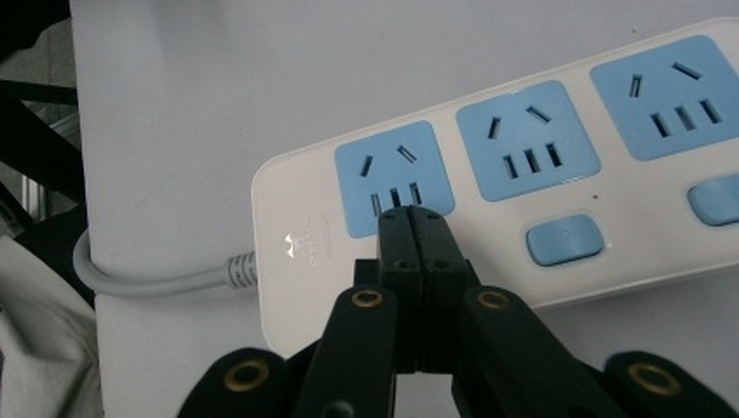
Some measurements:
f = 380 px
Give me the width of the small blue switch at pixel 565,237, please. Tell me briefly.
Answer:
About 1.1 centimeters across.
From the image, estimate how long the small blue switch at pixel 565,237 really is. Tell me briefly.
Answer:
1.9 centimeters end to end.
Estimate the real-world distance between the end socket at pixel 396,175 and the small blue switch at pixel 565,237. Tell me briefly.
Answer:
Best guess: 5.2 centimeters.
